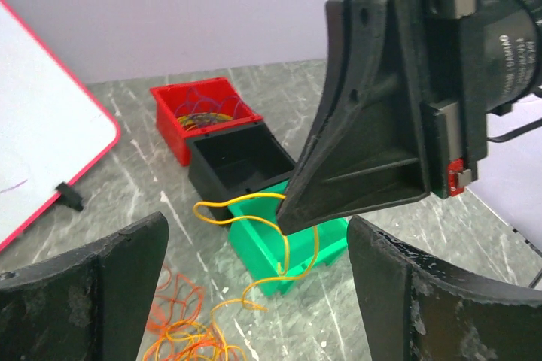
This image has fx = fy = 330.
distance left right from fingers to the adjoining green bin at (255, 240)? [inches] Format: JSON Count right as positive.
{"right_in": -0.4}

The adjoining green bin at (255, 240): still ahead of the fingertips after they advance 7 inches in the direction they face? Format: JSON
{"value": false}

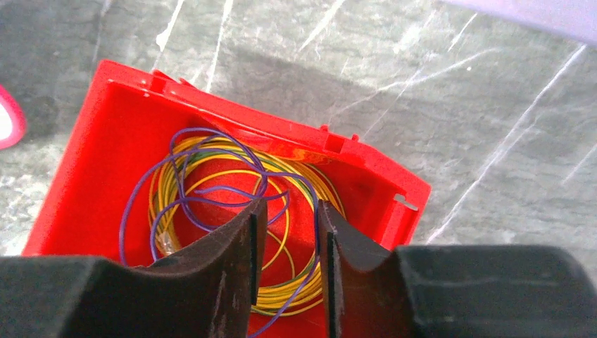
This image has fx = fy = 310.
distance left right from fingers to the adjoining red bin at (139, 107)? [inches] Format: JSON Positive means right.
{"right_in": -3.3}

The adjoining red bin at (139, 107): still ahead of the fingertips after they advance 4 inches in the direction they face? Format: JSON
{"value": false}

